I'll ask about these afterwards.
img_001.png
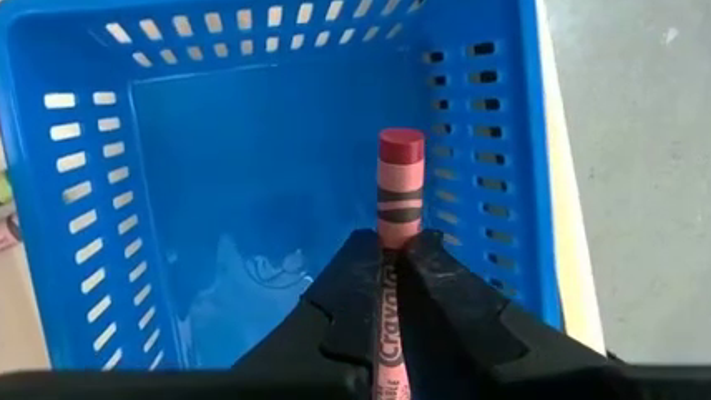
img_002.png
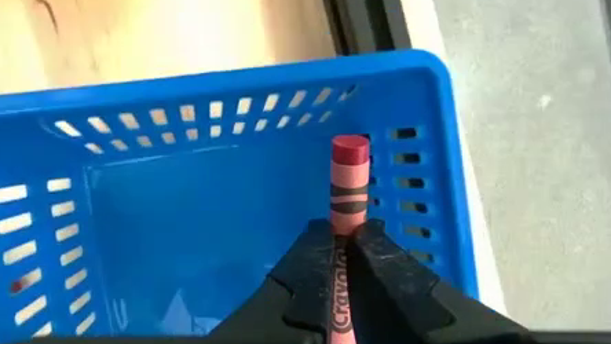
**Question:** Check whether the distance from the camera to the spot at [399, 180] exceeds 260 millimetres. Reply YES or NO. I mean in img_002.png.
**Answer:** NO

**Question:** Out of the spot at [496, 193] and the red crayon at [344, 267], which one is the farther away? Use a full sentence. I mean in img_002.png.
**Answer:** Seen from the camera, of the spot at [496, 193] and the red crayon at [344, 267] the further one is the spot at [496, 193].

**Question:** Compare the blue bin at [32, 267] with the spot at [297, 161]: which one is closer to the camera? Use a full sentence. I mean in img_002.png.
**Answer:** The nearer to the camera, of the blue bin at [32, 267] and the spot at [297, 161], is the blue bin at [32, 267].

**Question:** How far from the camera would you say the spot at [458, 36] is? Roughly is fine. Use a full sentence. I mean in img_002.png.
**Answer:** In camera coordinates, the spot at [458, 36] has a depth of 1071 millimetres.

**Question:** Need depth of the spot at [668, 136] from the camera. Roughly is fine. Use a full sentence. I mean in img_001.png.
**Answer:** From the lens, the spot at [668, 136] is about 1138 millimetres away.

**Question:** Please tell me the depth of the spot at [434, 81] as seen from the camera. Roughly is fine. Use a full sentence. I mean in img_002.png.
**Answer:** The estimated depth of the spot at [434, 81] from the camera is 109 millimetres.

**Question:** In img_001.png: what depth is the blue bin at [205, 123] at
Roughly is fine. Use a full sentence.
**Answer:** From the look of it, the blue bin at [205, 123] is 161 millimetres from the camera.

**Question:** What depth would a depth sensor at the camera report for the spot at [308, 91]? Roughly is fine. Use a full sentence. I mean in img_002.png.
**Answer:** The camera's distance to the spot at [308, 91] comes out to 111 millimetres.

